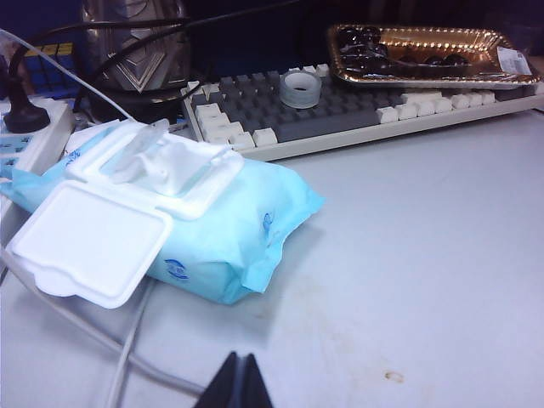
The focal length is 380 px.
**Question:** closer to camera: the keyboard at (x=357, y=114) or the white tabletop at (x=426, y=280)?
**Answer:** white tabletop

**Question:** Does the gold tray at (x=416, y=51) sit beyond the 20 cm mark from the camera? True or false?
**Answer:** True

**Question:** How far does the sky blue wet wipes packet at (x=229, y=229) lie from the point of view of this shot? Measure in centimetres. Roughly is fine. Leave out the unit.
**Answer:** 25

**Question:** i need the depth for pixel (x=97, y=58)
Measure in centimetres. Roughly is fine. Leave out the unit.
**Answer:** 46

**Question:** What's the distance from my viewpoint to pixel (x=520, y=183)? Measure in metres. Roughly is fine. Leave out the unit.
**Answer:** 0.39

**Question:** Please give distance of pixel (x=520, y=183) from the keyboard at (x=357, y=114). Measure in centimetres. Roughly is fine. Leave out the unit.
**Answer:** 18

